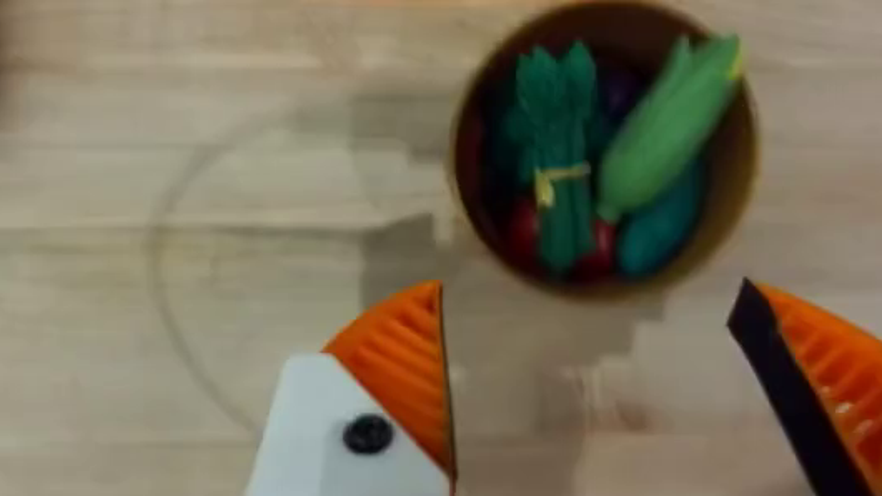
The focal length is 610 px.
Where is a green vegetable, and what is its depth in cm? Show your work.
Pixel: (673, 122)
Opposite edges: (608, 220), (726, 37)
Apparent size = √((726 - 608)² + (220 - 37)²) = 218 px
Physical size ≈ 10.2 cm
Depth = focal length · physical size / apparent size = 610 · 10.2 / 218 = 28.5 cm
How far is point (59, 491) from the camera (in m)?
0.39
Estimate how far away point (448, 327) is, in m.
0.38
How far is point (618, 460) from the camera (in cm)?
39.2
